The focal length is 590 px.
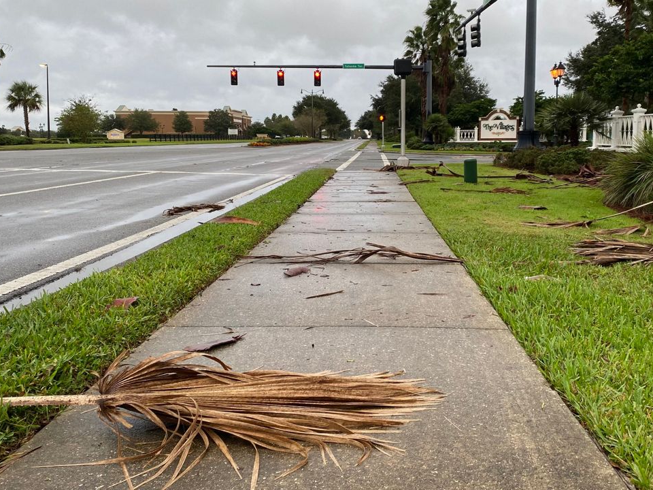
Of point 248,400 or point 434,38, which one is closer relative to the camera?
point 248,400

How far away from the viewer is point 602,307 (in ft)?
11.8

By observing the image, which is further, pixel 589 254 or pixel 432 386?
pixel 589 254

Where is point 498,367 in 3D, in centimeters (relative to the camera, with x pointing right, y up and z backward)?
(83, -59, -284)

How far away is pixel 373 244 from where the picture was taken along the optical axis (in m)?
5.28

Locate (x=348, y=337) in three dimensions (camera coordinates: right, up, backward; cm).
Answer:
(12, -51, -325)

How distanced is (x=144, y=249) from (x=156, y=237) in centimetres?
80

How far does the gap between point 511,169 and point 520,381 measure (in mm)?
17454

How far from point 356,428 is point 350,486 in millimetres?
312

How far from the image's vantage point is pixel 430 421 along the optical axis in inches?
90.2

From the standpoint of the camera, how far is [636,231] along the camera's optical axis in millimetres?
6583

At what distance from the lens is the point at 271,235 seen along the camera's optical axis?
6.77 m

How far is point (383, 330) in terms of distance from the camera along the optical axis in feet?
11.1

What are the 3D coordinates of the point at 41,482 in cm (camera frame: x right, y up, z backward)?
(-92, -77, -197)

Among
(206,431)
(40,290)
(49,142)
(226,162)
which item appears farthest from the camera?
(49,142)

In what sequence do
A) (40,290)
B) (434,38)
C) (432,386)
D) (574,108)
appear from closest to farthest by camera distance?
(432,386), (40,290), (574,108), (434,38)

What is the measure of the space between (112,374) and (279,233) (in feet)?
14.3

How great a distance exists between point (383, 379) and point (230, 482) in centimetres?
85

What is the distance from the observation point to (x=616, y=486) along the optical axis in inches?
73.0

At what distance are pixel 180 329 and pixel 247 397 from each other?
1.36 m

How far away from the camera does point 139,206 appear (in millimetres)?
9616

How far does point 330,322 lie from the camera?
353cm

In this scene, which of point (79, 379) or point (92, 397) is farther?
point (79, 379)
